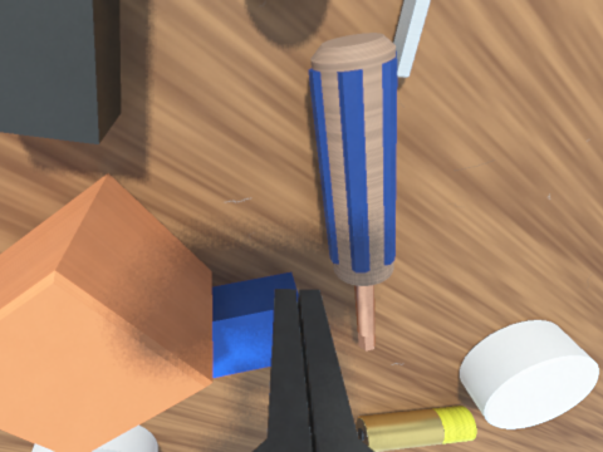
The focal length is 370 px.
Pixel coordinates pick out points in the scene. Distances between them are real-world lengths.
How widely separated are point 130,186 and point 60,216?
22 mm

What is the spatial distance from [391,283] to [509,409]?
0.099 meters

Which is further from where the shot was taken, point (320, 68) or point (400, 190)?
point (400, 190)

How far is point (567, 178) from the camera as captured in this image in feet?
0.505

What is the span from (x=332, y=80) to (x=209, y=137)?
1.67 inches

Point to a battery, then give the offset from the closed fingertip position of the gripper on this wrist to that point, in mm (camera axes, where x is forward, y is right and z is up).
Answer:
[416,428], offset (103, 65, -86)

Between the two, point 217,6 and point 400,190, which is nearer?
point 217,6

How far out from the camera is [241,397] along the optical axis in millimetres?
187

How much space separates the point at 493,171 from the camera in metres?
0.144

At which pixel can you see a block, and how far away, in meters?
[245, 323], 0.134 meters

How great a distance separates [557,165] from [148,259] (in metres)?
0.151

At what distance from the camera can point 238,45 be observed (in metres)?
0.102

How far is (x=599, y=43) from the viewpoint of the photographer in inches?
4.96

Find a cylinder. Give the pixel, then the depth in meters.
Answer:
(526, 374), 0.181 meters

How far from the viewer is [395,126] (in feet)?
0.337

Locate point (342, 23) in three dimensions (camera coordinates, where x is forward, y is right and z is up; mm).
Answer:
(105, 11, 57)

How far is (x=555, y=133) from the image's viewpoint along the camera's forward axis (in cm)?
14.1

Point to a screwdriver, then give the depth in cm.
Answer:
[358, 162], 10.3 cm

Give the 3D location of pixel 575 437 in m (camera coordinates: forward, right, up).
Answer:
(0.293, 0.202, -0.157)

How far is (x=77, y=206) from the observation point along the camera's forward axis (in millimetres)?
102
